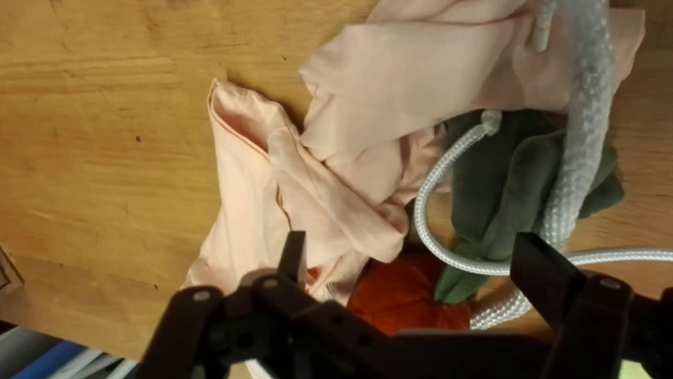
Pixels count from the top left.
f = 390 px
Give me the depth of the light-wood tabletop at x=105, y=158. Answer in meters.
Around 0.328 meters
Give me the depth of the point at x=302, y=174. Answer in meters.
Around 0.217 meters
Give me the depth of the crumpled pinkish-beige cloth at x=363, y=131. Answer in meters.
Around 0.191 meters
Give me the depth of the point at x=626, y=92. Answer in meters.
Around 0.184 meters
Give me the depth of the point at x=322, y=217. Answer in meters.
Around 0.218 meters
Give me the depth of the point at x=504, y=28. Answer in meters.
Around 0.158 meters
